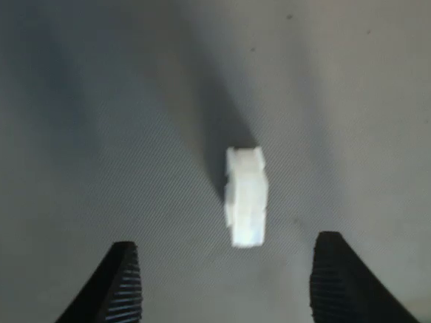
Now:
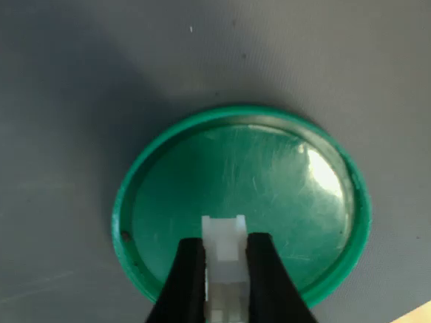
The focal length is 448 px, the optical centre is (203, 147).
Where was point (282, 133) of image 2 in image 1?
out of view
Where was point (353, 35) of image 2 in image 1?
out of view
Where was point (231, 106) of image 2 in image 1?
out of view
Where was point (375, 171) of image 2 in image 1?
out of view
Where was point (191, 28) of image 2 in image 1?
out of view
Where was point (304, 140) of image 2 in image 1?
out of view
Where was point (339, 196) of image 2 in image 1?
out of view
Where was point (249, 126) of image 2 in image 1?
out of view
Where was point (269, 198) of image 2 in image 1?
out of view
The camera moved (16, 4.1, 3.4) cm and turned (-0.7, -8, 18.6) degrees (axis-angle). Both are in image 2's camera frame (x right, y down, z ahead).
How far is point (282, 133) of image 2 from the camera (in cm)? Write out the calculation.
Match in image 1: out of view, so can't triangulate
Estimated depth ≈ 14.5 cm
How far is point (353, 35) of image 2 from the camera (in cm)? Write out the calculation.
Match in image 1: out of view, so can't triangulate
Estimated depth ≈ 13.6 cm
